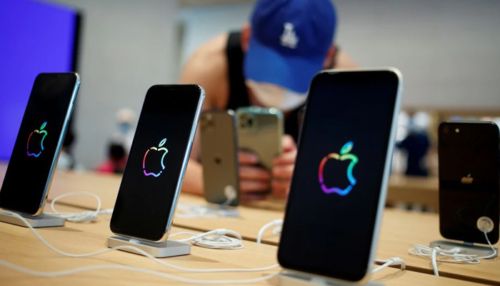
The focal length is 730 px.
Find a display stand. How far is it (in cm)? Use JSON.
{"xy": [151, 247], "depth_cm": 67.0}
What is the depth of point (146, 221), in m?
0.686
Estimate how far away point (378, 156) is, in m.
0.593
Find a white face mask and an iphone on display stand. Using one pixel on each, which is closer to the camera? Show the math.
White face mask: at (276, 96), depth: about 144.5 cm
Iphone on display stand: at (157, 170), depth: about 70.3 cm
Depths: 70.3 < 144.5
Answer: iphone on display stand
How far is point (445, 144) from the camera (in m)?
0.880
